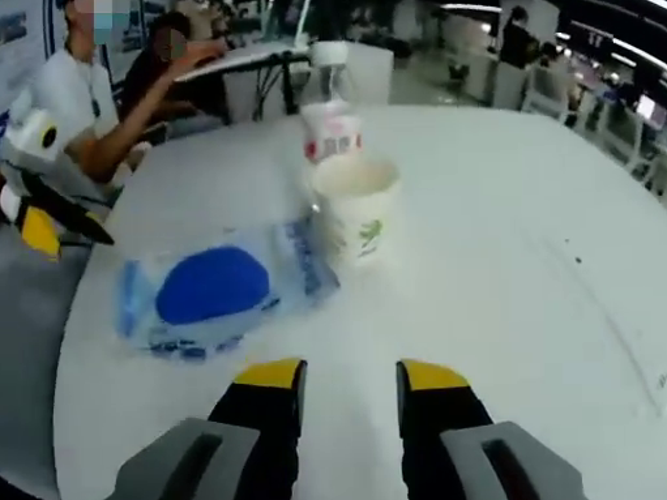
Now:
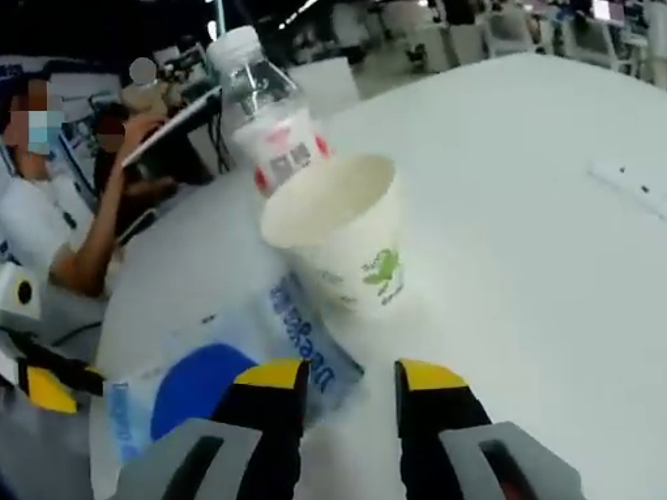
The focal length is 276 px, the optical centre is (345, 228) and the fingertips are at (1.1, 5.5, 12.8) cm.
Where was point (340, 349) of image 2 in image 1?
[329, 270]
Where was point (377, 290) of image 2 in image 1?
[362, 243]
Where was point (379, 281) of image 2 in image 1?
[366, 237]
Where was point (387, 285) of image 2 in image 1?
[368, 242]
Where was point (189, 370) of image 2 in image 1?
[206, 262]
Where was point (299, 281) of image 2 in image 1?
[311, 222]
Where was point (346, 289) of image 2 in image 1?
[346, 235]
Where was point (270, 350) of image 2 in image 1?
[278, 262]
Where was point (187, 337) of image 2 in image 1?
[207, 238]
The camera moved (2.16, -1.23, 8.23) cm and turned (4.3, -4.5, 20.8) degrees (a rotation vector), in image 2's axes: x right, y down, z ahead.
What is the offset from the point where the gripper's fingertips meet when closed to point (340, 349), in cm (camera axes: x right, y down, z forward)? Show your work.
Same point in image 1: (329, 270)
Lens distortion: too large to triangulate
Estimated depth ≈ 13.0 cm
Right of the camera ≈ -0.3 cm
Down from the camera ≈ 6.1 cm
Offset = (right, down, depth) - fingertips = (-0.3, 6.1, 13.0) - (1.1, 5.5, 12.8) = (-1.4, 0.6, 0.2) cm
Is that point where the fingertips would close? yes
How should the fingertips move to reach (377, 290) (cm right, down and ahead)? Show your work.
Same point in image 1: (362, 243)
Lens distortion: small
Corrected for the turn = (362, 243) rotated by (-4.3, 4.5, -20.8) degrees = (392, 253)
Parallax in y = 253 - 290 = -37 px
Pixels from centre = 253 - 228 = 25 px
Depth = (focal length × move down - pixels from centre × move ahead) / parallax = (276 × (-1.23) - 25 × 8.23) / (-37) = (-339.48 - 205.75) / (-37) = -545.23 / (-37) = 14.7 cm
Right of the camera = (x - centre x) × depth / focal length = (377 - 345) × 14.7 / 276 = 1.7 cm
Down from the camera = (y - centre y) × depth / focal length = (290 - 228) × 14.7 / 276 = 3.3 cm
Offset = (right, down, depth) - fingertips = (1.7, 3.3, 14.7) - (1.1, 5.5, 12.8) = (0.6, -2.2, 1.9) cm
Is that point where the fingertips would close? no
